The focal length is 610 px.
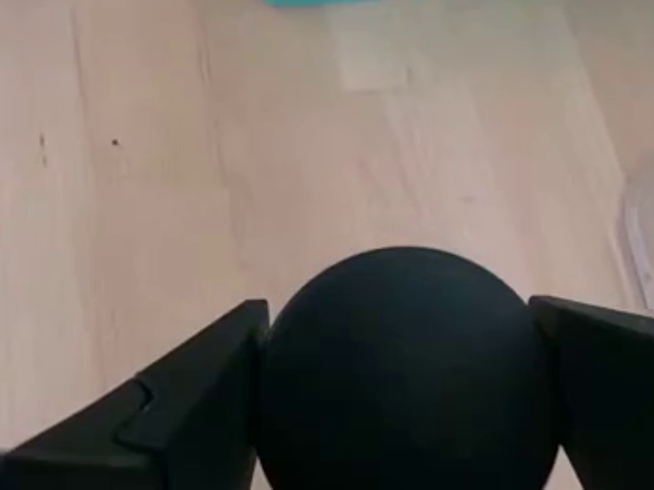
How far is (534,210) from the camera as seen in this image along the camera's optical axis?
0.704 feet

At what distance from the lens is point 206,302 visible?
0.663 ft

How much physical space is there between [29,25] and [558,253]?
0.210 meters

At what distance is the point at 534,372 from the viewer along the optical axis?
0.092m

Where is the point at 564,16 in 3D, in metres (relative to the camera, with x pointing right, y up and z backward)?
(0.095, 0.092, -0.238)

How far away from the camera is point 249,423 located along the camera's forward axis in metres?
0.091

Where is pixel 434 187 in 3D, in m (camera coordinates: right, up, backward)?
(0.038, 0.020, -0.216)

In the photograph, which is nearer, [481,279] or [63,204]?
[481,279]

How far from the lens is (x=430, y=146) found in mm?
220

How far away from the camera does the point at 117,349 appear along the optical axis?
0.646ft

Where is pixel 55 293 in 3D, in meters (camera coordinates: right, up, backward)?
(-0.087, -0.015, -0.201)

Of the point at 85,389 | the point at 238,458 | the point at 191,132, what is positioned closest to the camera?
the point at 238,458

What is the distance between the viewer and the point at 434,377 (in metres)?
0.089

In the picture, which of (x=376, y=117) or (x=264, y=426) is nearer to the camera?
(x=264, y=426)

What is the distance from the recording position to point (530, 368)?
9.1 centimetres

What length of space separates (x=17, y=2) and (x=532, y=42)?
7.79 inches

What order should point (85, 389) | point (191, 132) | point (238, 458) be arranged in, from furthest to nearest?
1. point (191, 132)
2. point (85, 389)
3. point (238, 458)

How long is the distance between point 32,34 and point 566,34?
204 mm

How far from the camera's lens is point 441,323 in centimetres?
9.1

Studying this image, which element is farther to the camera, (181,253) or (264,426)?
(181,253)

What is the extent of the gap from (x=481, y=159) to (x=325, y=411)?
152mm

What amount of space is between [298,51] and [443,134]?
6.3 cm

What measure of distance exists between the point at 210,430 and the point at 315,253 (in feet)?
0.443
